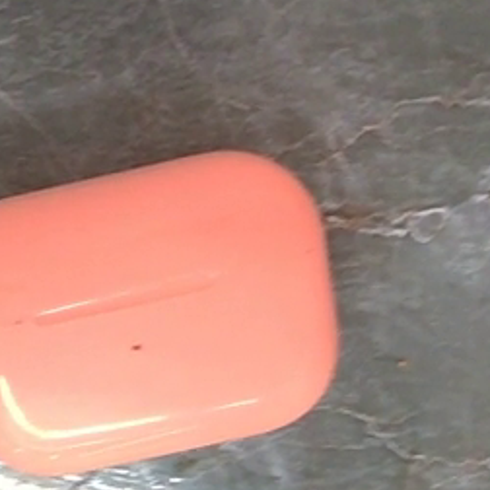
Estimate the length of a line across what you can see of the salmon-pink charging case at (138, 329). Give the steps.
Actual size ≈ 4.3 cm
Opposite edges: (106, 177), (165, 452)
Size in the image = sqrt((165 - 106)^2 + (452 - 177)^2) = 281 px
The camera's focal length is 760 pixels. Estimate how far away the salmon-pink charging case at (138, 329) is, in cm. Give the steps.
Distance from the camera = focal length * actual size / size in the image = 760 * 4.3 / 281 = 11.6 cm
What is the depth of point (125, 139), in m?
0.121
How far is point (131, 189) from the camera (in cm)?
10.8
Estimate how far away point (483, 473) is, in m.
0.139
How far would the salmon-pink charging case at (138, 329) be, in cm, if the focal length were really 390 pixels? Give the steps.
Distance from the camera = focal length * actual size / size in the image = 390 * 4.3 / 281 = 6.0 cm
